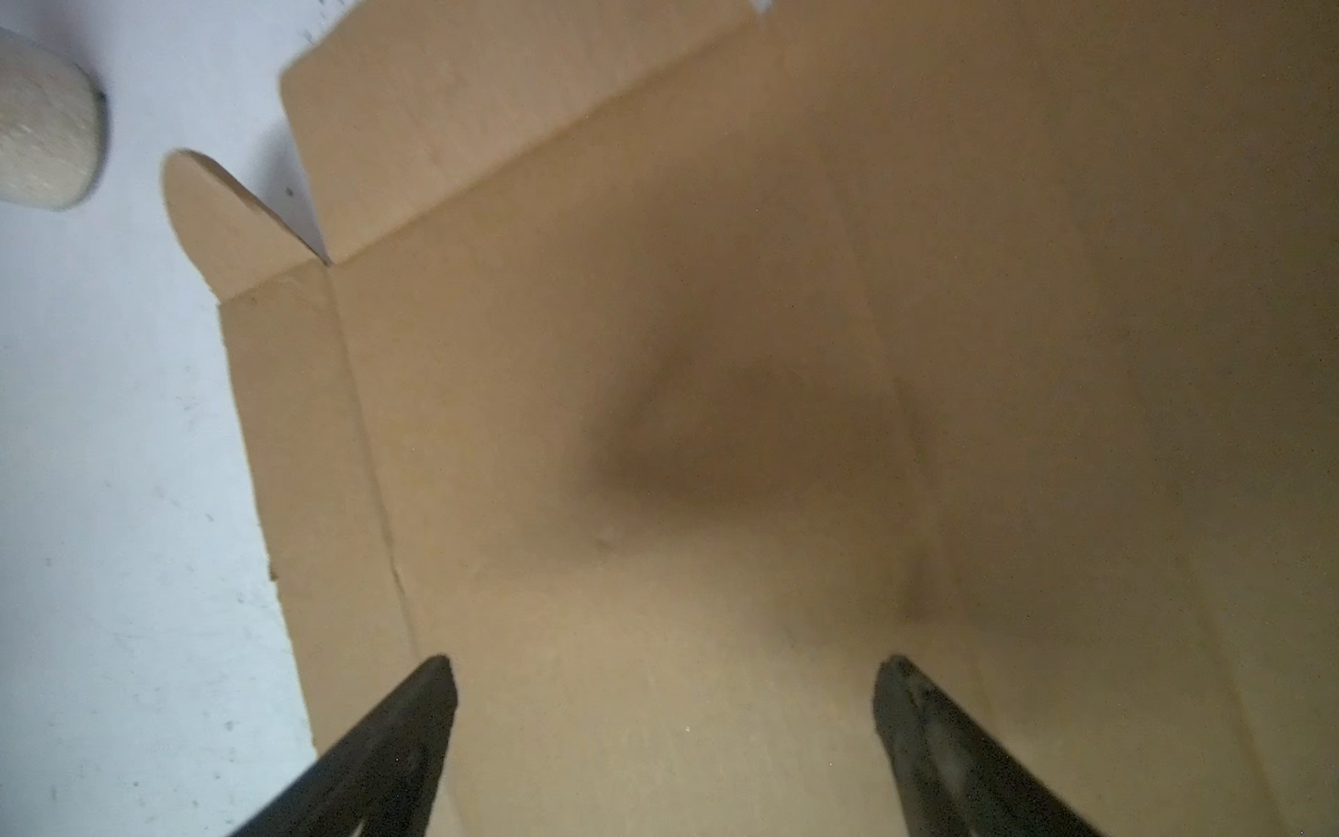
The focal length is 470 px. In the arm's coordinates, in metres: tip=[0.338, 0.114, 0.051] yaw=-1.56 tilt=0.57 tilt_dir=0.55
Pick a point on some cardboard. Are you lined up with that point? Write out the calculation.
Cardboard: pixel (724, 290)
Going straight down, the gripper lands at: (706, 606)
Error right in the picture ≈ 0.006 m
Error up in the picture ≈ 0.082 m
Picture right, in the arm's axes = (cos(yaw), sin(yaw)) = (cos(-1.56), sin(-1.56)) = (0.011, -1.000)
Picture up, in the arm's axes = (-sin(yaw), cos(yaw)) = (1.000, 0.011)
Move = error right × picture right + error up × picture up = 0.006 × (0.011, -1.000) + 0.082 × (1.000, 0.011) = (0.082, -0.005) m
Target = tip + move = (0.338, 0.114) + (0.082, -0.005) = (0.420, 0.109) m
Distance to move = √(0.082² + (-0.005)²) = 0.082 m
Lined up (within 0.02 m)? 0.082 ≥ 0.02, so no
